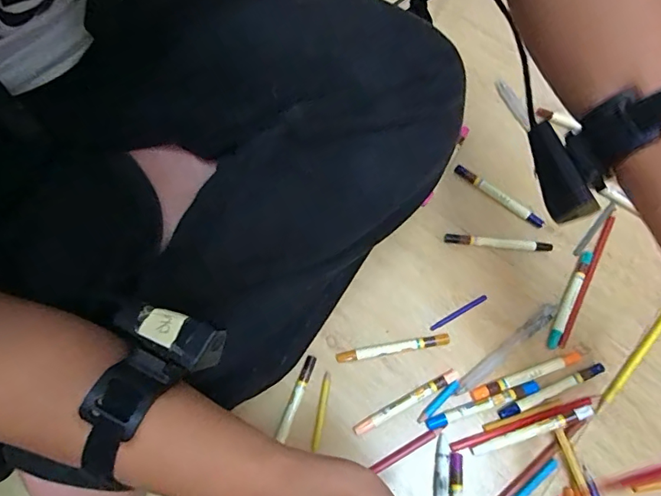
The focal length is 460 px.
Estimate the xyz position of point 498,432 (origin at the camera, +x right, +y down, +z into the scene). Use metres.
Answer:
(0.152, 0.167, 0.418)

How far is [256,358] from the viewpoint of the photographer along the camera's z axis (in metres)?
0.43

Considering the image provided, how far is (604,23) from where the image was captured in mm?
272

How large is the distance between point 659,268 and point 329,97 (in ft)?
1.24

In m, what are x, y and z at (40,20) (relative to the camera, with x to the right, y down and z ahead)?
(-0.200, -0.156, 0.321)

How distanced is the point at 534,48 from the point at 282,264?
0.24m

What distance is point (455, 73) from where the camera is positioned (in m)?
0.39

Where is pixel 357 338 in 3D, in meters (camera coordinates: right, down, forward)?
(0.027, 0.089, 0.456)

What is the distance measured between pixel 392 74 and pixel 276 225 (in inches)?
6.07

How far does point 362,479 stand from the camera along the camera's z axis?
0.861ft

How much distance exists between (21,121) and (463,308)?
41.8cm

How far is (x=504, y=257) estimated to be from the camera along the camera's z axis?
47.6 centimetres

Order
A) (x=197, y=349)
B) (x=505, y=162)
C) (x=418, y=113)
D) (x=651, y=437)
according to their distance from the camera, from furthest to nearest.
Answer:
(x=505, y=162) → (x=651, y=437) → (x=418, y=113) → (x=197, y=349)

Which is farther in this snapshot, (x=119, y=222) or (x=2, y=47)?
(x=119, y=222)

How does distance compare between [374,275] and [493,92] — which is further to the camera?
[493,92]

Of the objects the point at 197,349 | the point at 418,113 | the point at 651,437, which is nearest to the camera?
the point at 197,349

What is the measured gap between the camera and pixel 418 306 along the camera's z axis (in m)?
0.47

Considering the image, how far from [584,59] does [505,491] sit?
0.35 meters

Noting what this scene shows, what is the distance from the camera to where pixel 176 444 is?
0.27 meters

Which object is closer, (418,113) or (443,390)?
(418,113)

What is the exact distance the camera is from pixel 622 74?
0.27 meters

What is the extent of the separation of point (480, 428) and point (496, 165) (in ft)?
0.90

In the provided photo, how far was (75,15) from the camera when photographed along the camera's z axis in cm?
33.4
